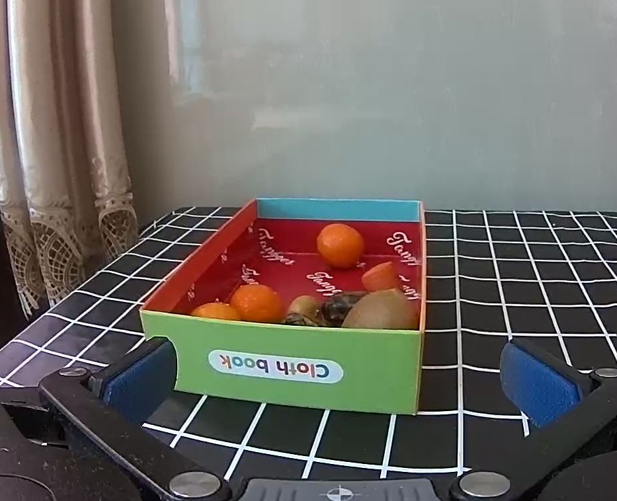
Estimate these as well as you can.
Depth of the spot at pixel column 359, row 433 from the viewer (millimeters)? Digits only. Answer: 264
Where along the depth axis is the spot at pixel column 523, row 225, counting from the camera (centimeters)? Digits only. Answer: 54.8
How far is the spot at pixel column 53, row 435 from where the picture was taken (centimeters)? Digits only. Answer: 8.5
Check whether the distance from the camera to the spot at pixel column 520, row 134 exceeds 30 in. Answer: No
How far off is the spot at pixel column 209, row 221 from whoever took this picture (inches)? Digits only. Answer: 24.7
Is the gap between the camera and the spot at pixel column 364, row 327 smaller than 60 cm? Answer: Yes
